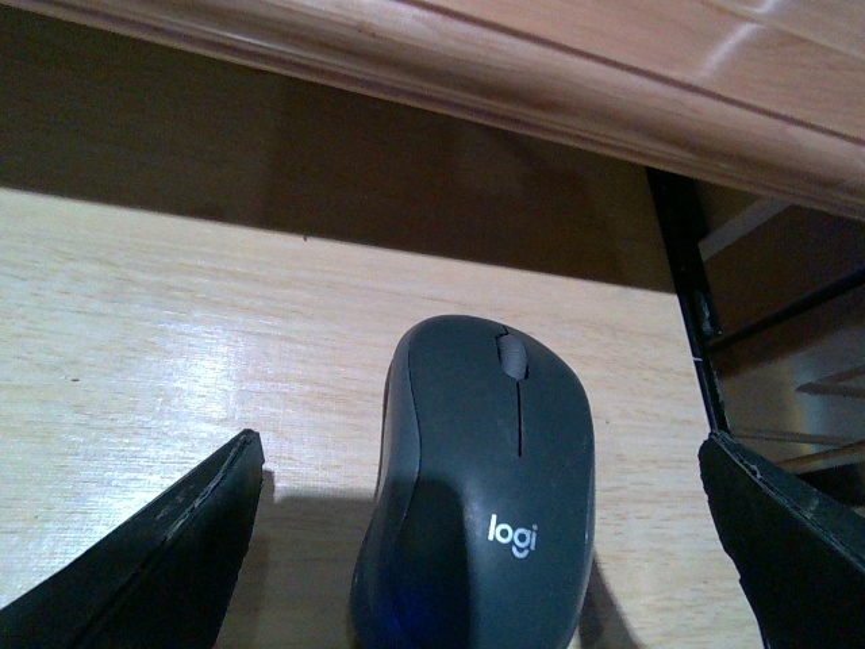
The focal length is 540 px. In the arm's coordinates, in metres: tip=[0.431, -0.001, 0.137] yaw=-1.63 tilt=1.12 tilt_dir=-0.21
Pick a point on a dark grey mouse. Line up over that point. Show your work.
Dark grey mouse: pixel (480, 488)
Going straight down, the gripper lands at: (449, 474)
Error right in the picture ≈ 0.006 m
Error up in the picture ≈ -0.003 m
Picture right, in the arm's axes = (cos(yaw), sin(yaw)) = (cos(-1.63), sin(-1.63)) = (-0.059, -0.998)
Picture up, in the arm's axes = (-sin(yaw), cos(yaw)) = (0.998, -0.059)
Move = error right * picture right + error up * picture up = 0.006 * (-0.059, -0.998) + (-0.003) * (0.998, -0.059) = (-0.003, -0.006) m
Target = tip + move = (0.431, -0.001) + (-0.003, -0.006) = (0.428, -0.007) m
Length of the move = sqrt((-0.003)^2 + (-0.006)^2) = 0.007 m
Already lined up (within 0.02 m)? 0.007 < 0.02, so yes
